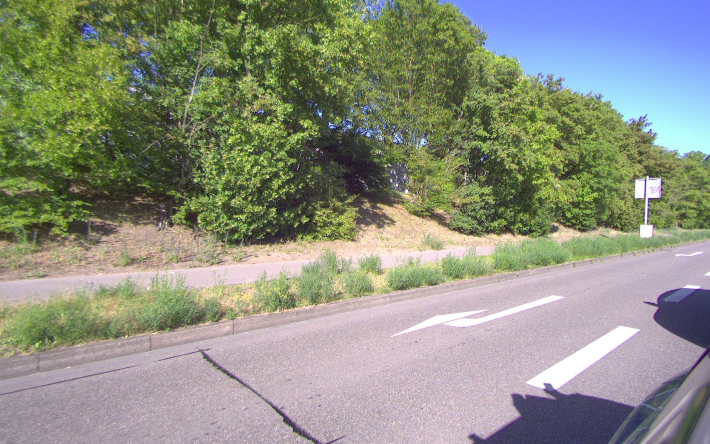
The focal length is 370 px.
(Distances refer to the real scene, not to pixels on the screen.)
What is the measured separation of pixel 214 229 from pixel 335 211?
180 inches

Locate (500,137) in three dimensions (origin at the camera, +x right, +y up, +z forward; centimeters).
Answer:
(663, 371, 1706)

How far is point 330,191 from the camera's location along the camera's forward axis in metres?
12.7

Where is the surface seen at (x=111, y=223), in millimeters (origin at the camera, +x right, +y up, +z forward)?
(-6297, -28, 9650)

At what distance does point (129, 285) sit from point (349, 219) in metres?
7.99

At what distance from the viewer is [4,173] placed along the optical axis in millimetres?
8119

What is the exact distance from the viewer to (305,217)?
13.6m

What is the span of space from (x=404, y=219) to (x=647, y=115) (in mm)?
36159

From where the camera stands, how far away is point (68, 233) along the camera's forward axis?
874 cm

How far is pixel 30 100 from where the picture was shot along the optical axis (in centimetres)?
779

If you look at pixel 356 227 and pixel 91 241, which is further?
pixel 356 227

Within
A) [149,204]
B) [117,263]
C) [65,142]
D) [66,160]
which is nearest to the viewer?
[117,263]

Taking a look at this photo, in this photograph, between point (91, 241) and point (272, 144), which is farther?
point (272, 144)

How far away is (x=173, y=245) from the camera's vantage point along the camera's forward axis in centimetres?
947

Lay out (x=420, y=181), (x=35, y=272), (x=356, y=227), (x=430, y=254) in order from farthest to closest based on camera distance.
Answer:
1. (x=420, y=181)
2. (x=356, y=227)
3. (x=430, y=254)
4. (x=35, y=272)

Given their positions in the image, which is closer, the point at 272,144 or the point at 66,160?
the point at 66,160

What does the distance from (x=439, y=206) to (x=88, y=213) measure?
13.4m

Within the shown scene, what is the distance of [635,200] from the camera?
34.1m

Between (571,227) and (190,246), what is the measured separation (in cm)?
2779

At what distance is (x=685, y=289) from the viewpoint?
27.9ft

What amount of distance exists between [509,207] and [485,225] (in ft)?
8.92

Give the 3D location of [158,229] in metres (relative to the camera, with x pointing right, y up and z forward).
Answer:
(-5.29, -0.20, 10.06)

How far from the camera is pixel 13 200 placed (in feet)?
26.9
